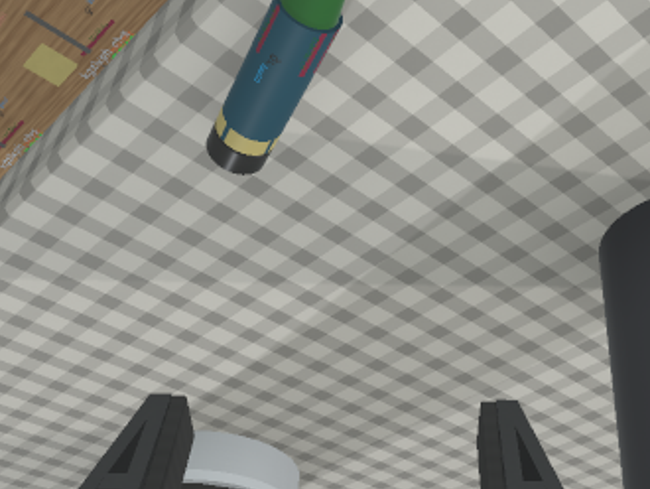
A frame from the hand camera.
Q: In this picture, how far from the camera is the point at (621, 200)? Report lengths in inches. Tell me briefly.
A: About 9.2in.
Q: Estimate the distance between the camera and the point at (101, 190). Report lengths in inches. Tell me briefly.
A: It's about 9.4in away.
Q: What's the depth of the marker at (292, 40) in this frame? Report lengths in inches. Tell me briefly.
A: Roughly 6.8in.
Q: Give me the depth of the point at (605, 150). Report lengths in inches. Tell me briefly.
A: Depth: 8.5in.
